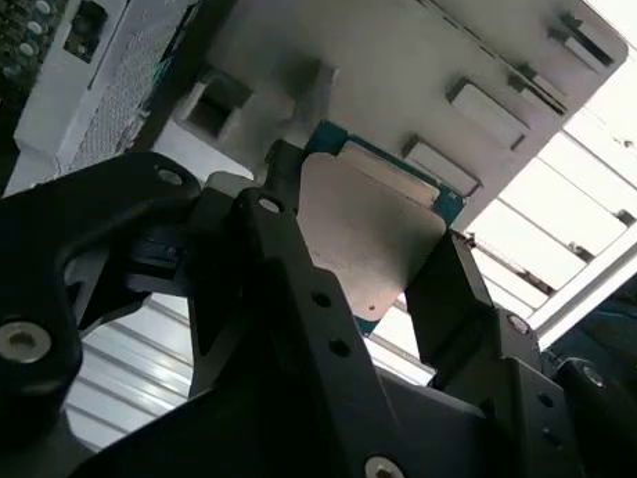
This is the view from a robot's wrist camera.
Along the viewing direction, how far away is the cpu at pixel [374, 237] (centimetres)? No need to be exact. Looks like 14 cm.
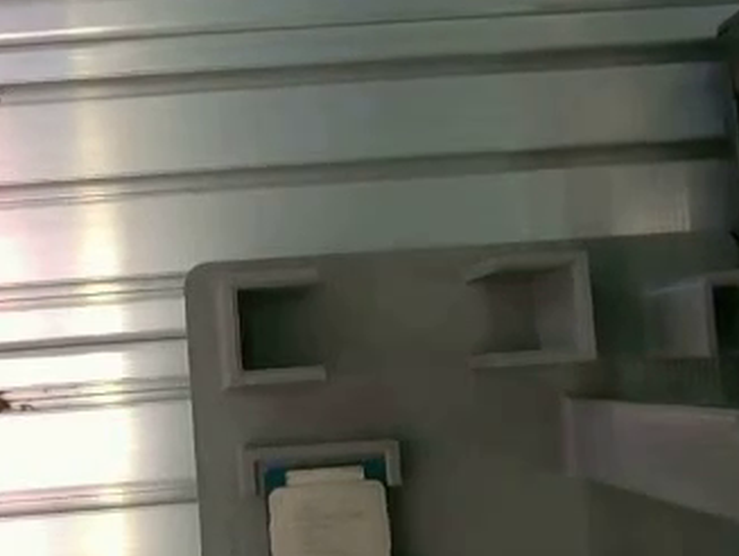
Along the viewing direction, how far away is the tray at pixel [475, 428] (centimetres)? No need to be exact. Looks like 35 cm.
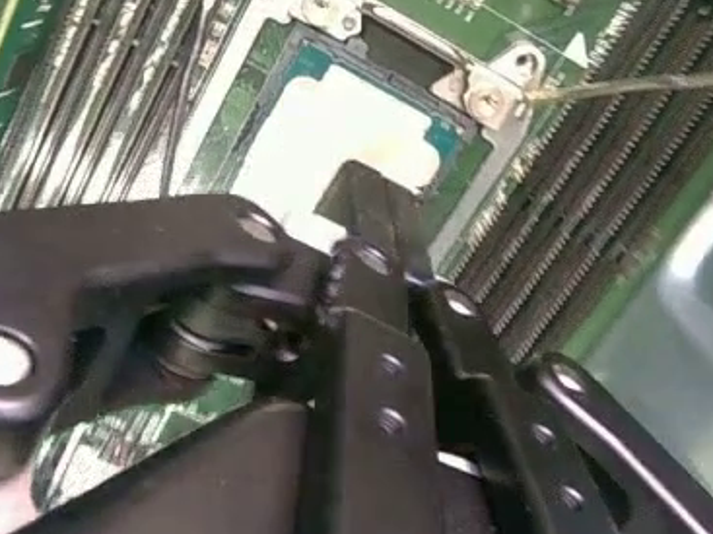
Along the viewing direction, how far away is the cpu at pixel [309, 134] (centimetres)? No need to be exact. Looks like 19 cm.
